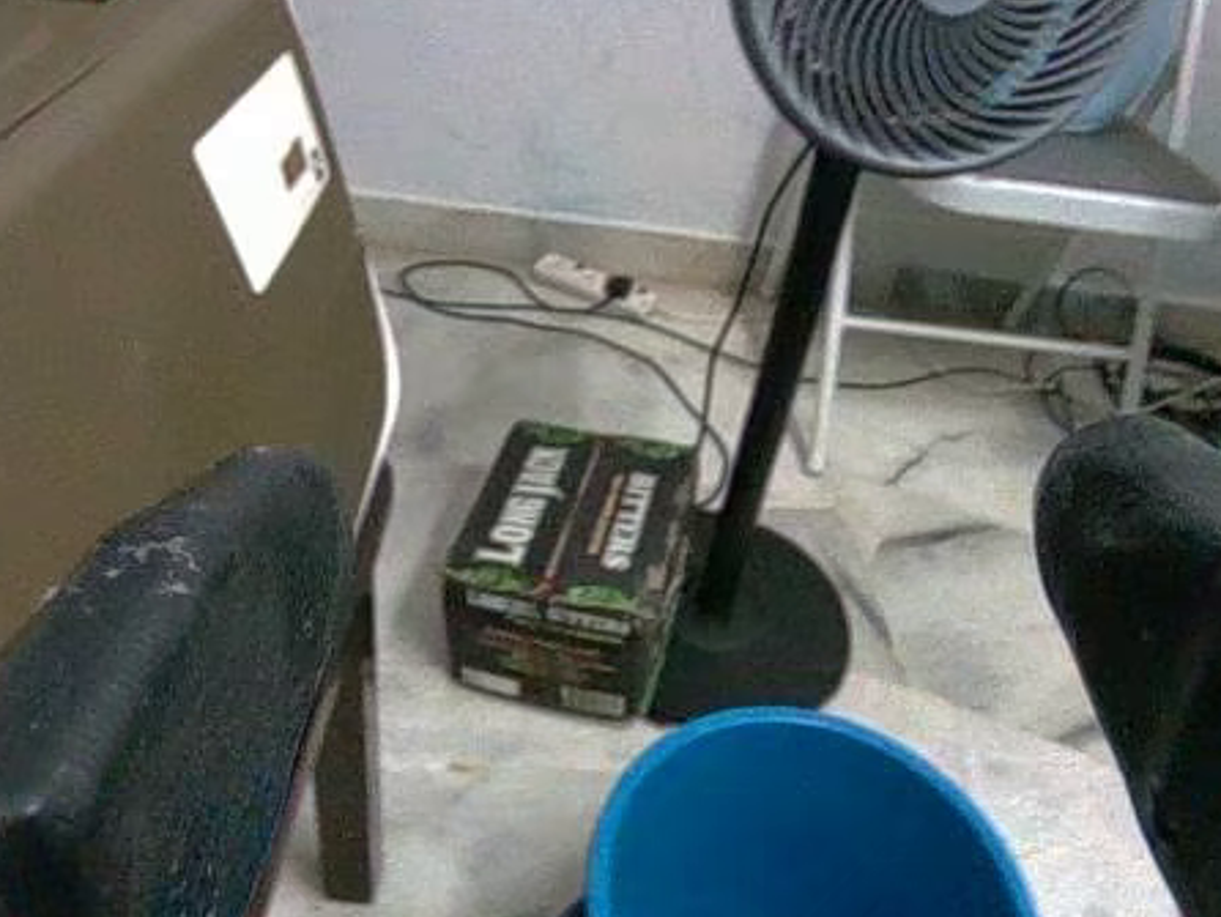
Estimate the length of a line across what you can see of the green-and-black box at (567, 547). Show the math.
Physical size ≈ 25.5 cm
Endpoints: (542, 700), (586, 433)
Apparent size = √((586 − 542)² + (700 − 433)²) = 271 px
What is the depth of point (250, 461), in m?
0.091
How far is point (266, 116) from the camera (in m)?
0.370
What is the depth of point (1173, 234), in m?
1.195
